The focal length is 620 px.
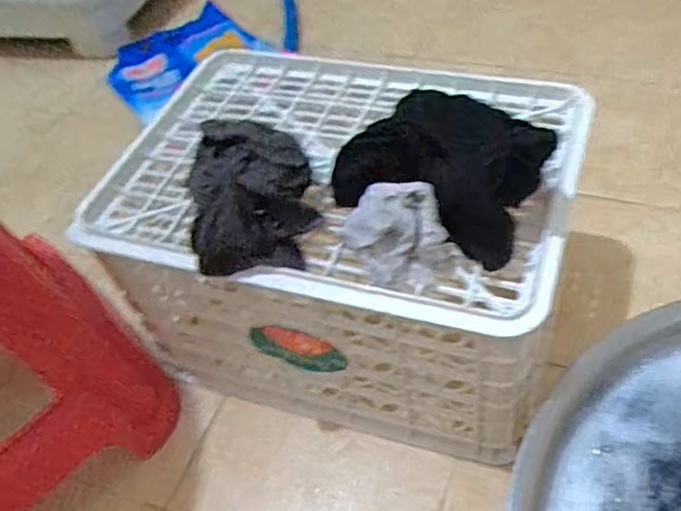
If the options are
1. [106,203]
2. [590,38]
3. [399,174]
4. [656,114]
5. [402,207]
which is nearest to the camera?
[402,207]

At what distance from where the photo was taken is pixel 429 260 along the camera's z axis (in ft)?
1.747

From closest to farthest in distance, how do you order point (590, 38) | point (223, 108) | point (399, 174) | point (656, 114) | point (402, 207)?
point (402, 207) < point (399, 174) < point (223, 108) < point (656, 114) < point (590, 38)

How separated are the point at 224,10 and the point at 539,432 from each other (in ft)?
3.934

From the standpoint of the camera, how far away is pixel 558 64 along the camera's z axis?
3.769 ft

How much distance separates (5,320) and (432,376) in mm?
436

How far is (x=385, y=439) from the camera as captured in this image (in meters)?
0.721

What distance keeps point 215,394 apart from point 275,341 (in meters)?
0.175

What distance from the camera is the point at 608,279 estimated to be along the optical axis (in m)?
0.815

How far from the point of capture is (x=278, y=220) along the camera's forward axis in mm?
570

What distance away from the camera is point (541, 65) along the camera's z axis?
3.772 feet

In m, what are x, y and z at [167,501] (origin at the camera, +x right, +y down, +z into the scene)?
(-0.200, 0.287, 0.730)

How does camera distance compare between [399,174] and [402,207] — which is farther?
[399,174]

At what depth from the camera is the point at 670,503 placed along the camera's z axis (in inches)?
19.36

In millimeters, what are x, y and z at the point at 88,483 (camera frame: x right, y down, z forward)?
(-294, 269, 747)

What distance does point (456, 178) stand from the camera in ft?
1.978

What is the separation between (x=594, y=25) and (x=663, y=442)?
3.189ft

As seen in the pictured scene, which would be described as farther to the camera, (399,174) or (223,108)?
(223,108)

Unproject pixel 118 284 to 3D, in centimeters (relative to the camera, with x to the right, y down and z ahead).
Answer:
(-25.0, 3.4, 73.0)

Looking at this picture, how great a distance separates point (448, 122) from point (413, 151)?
44mm

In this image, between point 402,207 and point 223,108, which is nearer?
point 402,207

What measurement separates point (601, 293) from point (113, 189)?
609mm

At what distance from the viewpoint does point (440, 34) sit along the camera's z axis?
4.152 feet
